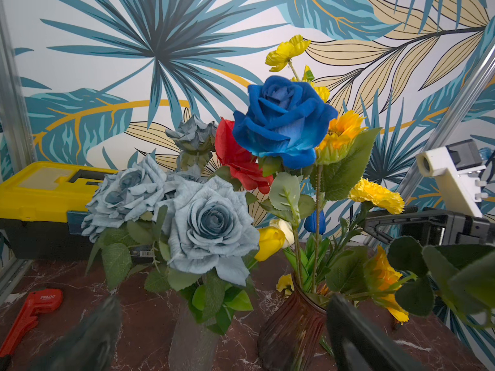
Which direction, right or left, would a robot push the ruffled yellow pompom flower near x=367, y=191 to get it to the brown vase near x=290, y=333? left
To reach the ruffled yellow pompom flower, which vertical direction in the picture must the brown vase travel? up
